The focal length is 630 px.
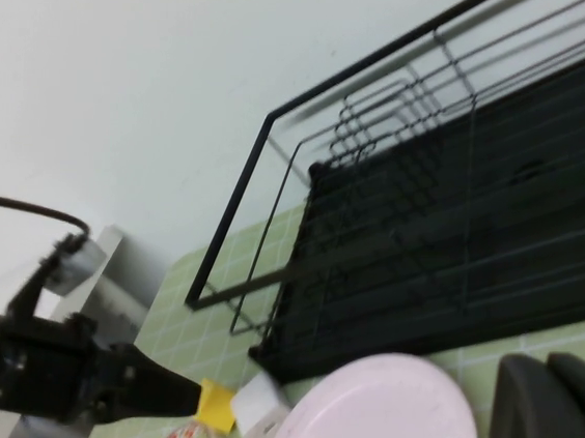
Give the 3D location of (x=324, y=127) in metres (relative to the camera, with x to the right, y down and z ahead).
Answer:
(0.038, -0.110, 0.758)

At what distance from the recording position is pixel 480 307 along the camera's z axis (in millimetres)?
462

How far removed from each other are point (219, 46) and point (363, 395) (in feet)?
1.385

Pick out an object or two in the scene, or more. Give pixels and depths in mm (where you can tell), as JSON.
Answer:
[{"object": "plate", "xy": [375, 418], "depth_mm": 475}, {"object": "rack", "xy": [458, 230]}]

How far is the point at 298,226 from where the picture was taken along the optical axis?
0.771 m

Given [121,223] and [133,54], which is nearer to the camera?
[133,54]

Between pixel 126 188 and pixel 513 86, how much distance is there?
549 mm

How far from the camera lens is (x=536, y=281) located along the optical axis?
1.439 ft

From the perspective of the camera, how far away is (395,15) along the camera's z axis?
0.648 metres

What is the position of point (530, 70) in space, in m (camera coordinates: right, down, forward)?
(0.236, -0.147, 0.633)

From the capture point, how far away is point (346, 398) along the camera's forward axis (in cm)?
50.6

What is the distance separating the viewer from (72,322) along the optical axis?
40.2 centimetres

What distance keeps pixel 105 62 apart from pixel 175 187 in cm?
20.3

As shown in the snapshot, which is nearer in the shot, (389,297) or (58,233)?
(389,297)

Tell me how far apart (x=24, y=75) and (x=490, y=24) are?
562 millimetres

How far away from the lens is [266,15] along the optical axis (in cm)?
67.6

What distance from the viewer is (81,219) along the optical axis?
0.988 metres

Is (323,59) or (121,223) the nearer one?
(323,59)
